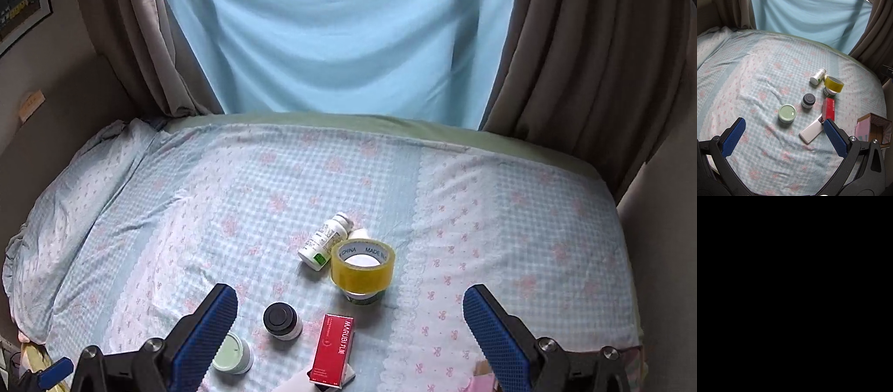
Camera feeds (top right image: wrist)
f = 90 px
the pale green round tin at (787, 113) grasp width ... 6.9 centimetres
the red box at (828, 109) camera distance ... 34.4 centimetres
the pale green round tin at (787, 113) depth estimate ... 34.3 centimetres
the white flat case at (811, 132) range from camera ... 33.5 centimetres
